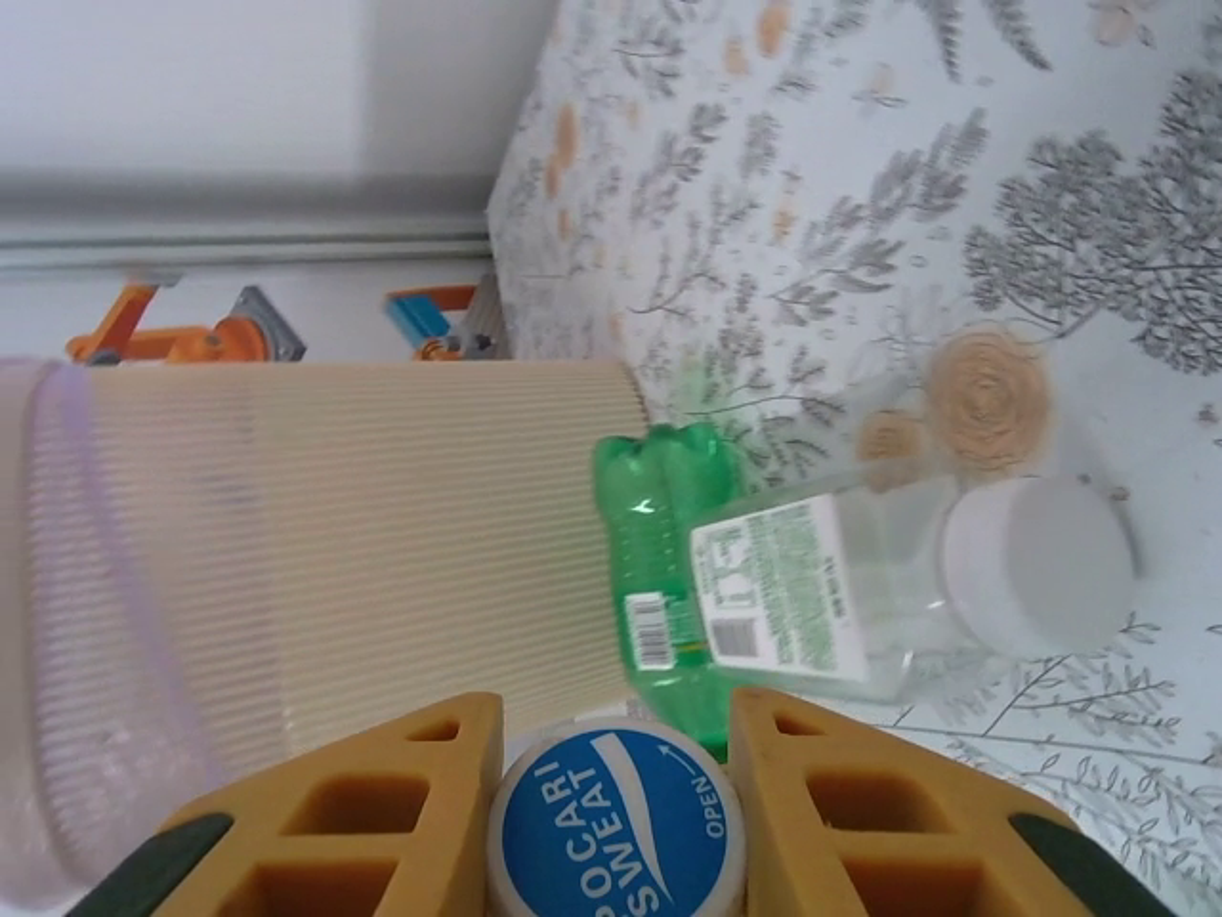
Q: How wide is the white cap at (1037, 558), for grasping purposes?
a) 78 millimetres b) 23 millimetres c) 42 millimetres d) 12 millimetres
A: c) 42 millimetres
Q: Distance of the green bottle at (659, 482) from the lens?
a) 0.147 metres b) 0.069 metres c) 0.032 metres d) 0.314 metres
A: d) 0.314 metres
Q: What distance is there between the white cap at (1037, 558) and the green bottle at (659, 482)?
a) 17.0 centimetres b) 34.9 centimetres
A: a) 17.0 centimetres
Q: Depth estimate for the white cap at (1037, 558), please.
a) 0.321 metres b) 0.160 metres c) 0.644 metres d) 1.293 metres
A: b) 0.160 metres
